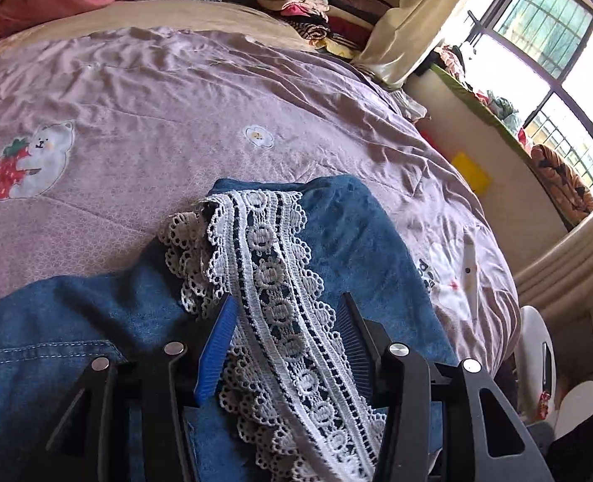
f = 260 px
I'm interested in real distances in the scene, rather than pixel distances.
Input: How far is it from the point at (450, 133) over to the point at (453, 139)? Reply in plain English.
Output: Straight-line distance, the point at (450, 133) to the point at (453, 139): 0.05 metres.
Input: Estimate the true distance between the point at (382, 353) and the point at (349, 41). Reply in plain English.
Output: The estimated distance from the point at (349, 41) to the point at (382, 353) is 1.85 metres.
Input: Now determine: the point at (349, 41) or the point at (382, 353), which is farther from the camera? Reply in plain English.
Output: Measured from the camera, the farther of the point at (349, 41) and the point at (382, 353) is the point at (349, 41).
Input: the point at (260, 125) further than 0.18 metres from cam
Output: Yes.
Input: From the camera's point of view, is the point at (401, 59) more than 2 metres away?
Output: No.
